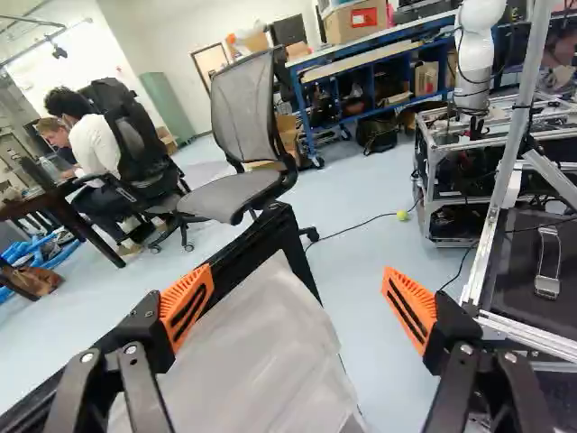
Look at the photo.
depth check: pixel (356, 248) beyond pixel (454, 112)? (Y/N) Y.
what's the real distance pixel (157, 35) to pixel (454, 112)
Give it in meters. The 3D distance between pixel (157, 35) and pixel (454, 112) comes to 7.83 m.
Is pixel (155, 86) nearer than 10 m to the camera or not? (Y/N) Y.
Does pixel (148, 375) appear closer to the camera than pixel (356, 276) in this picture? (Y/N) Y.
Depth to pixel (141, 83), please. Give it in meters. From the lens, pixel (141, 83) is about 5.35 m away.
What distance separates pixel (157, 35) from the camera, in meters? Judging by eye, pixel (157, 35) is 5.54 m from the camera.
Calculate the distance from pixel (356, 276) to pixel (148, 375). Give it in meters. Pixel (356, 276) and pixel (148, 375) are 1.11 m apart.
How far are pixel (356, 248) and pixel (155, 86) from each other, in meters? Measured in 3D, the distance from pixel (356, 248) to pixel (155, 86) is 7.24 m.
